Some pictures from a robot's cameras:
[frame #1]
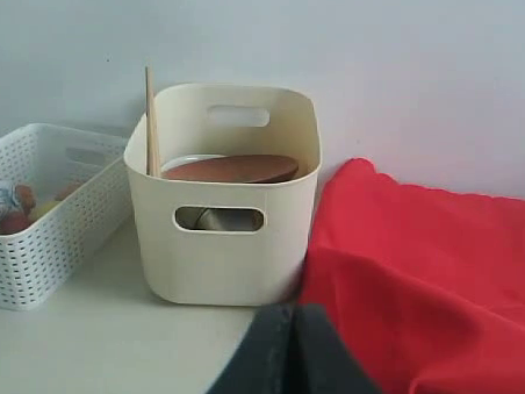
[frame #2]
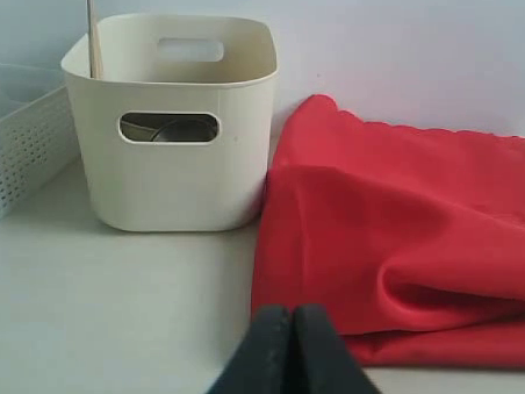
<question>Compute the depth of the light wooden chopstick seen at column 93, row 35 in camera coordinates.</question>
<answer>55.2 cm</answer>
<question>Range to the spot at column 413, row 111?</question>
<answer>69.8 cm</answer>
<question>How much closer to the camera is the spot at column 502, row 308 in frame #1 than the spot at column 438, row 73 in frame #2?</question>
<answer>15.5 cm</answer>
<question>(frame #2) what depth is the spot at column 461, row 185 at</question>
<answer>58.1 cm</answer>
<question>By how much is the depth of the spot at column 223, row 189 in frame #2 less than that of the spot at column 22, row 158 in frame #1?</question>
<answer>20.2 cm</answer>
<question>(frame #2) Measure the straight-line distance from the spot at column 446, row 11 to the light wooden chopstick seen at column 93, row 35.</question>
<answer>38.0 cm</answer>
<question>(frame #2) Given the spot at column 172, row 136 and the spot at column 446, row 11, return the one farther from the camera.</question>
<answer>the spot at column 446, row 11</answer>
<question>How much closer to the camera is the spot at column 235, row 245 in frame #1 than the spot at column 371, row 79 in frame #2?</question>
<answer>17.5 cm</answer>
